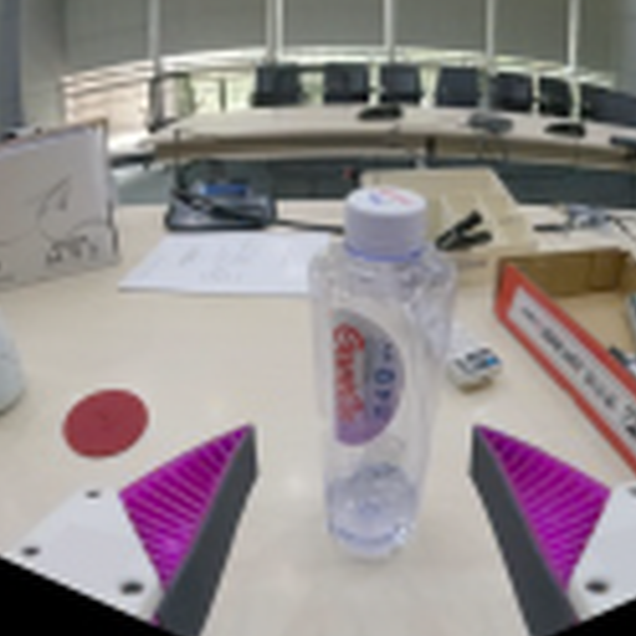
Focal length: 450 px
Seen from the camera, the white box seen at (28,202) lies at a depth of 21.9 inches.
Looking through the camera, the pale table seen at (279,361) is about 18.4 inches away.
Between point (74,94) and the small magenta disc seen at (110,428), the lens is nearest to the small magenta disc seen at (110,428).
